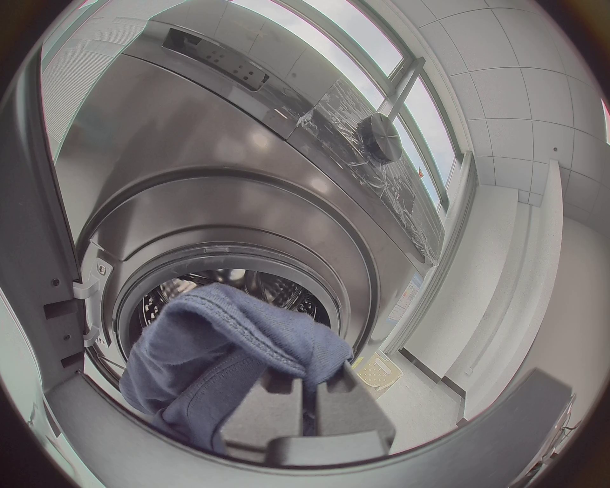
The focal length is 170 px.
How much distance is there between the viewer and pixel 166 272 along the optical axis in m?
0.122

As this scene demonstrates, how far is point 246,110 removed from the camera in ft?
0.357

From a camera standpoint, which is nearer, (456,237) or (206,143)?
(206,143)

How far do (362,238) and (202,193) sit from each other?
0.580 feet

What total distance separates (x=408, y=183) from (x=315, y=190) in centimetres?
14.7

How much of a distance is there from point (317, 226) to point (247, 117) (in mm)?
122

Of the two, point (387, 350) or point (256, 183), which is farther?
point (387, 350)

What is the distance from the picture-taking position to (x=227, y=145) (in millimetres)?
114

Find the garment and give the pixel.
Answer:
(222,337)

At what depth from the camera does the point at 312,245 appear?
0.592 feet

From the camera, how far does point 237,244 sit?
5.75 inches

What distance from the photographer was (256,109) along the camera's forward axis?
4.37 inches

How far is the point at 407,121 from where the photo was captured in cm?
101.7

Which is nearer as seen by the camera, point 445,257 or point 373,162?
point 373,162

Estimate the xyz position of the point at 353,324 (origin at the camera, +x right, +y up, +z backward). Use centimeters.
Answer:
(8.0, -13.6, -25.3)

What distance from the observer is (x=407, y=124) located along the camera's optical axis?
103.8 cm

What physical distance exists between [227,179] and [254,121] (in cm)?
5.5

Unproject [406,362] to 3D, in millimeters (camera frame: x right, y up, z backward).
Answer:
(1298, -1516, -1606)
